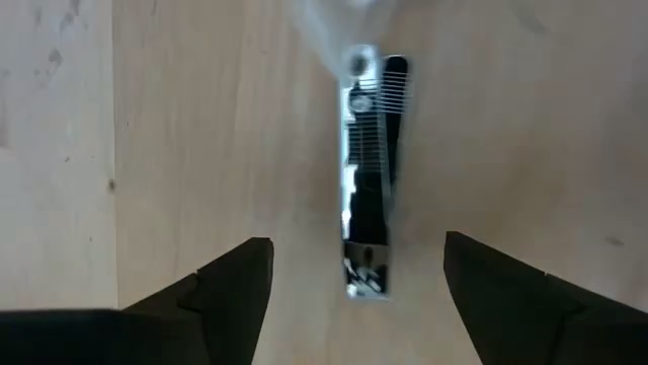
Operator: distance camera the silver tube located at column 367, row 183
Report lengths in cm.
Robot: 11.5 cm
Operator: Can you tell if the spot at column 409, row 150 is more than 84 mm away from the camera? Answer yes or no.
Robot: Yes
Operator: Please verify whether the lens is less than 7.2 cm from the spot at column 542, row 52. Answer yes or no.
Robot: No
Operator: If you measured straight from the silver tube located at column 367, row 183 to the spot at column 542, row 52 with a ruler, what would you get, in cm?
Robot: 6.5 cm
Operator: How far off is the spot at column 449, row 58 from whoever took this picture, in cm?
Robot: 10.0 cm
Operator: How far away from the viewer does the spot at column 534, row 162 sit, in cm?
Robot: 10.5 cm
